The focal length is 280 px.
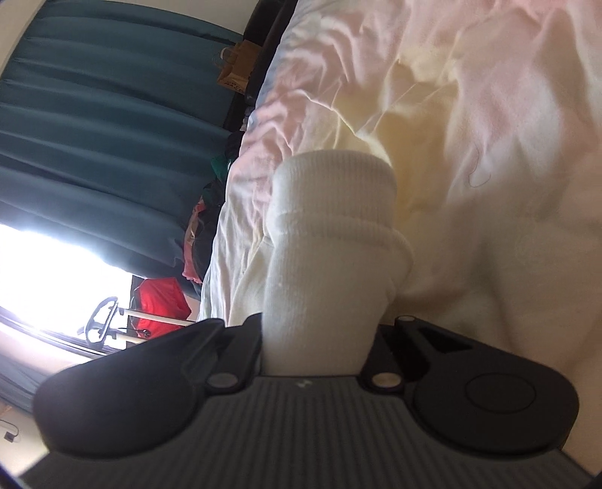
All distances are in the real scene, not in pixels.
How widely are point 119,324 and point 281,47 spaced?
1.397 m

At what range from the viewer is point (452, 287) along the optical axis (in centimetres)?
12.4

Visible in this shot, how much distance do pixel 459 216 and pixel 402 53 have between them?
168 mm

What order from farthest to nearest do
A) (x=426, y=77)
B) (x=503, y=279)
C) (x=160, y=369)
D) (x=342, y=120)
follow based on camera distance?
(x=342, y=120) > (x=426, y=77) > (x=503, y=279) > (x=160, y=369)

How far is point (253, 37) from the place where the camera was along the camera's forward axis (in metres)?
1.275

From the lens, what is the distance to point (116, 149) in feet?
4.154

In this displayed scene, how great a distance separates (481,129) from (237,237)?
15.70 inches

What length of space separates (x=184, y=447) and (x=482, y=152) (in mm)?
165

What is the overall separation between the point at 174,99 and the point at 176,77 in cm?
15.4

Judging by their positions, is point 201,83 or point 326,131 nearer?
point 326,131

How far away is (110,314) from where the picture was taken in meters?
1.018

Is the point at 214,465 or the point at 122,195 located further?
the point at 122,195

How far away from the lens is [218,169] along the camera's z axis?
3.835 feet

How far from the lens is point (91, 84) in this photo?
44.07 inches

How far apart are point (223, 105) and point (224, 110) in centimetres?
3.1

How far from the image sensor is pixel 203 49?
1393 millimetres

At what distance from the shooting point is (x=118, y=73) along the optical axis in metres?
1.188

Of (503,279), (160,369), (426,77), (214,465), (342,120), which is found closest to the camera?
(214,465)

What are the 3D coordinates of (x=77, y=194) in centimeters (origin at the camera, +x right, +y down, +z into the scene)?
(-128.7, -21.7, 117.8)

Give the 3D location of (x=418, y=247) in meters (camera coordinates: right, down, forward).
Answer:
(0.063, 0.008, 0.151)

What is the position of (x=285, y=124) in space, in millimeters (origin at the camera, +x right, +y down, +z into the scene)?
(-29, -150, 366)

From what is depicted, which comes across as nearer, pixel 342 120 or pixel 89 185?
pixel 342 120

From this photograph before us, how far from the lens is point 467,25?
5.22 inches
